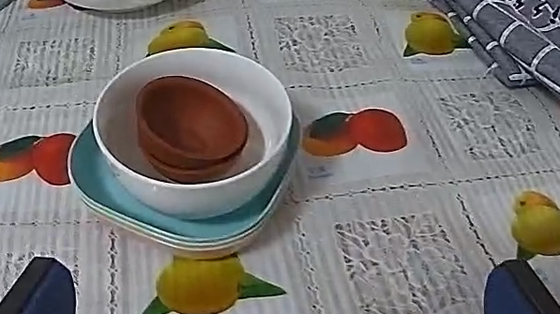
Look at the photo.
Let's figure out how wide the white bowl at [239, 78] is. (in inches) Roughly 4.7 in.
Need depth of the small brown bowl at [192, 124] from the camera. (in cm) Roughly 37.1 cm.
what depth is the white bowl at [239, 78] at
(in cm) Roughly 38.9 cm.
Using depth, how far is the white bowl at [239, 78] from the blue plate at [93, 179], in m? Roughly 0.118 m.
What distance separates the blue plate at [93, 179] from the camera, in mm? Roughly 355 mm.
